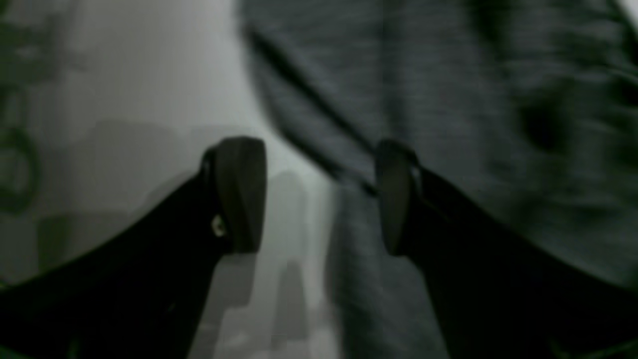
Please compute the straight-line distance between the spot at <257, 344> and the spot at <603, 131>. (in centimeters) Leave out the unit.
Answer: 22.9
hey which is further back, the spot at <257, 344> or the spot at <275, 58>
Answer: spot at <275, 58>
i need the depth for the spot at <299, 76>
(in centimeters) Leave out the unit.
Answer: 16.2
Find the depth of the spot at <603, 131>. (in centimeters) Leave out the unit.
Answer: 15.8
